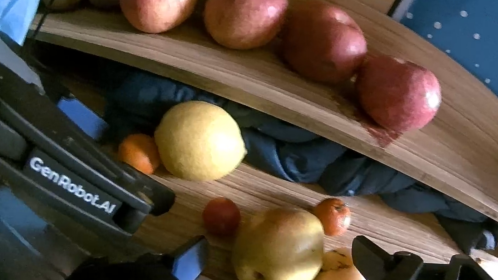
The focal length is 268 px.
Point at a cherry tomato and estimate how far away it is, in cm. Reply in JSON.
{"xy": [221, 215], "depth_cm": 16.8}
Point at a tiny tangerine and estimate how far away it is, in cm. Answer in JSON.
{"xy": [333, 216], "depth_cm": 19.4}
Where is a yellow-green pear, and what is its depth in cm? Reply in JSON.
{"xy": [278, 262], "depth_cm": 13.1}
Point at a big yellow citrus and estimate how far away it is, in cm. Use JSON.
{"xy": [199, 140], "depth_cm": 16.4}
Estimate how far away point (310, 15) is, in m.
0.176
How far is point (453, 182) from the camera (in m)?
0.200
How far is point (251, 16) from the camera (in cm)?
16.7
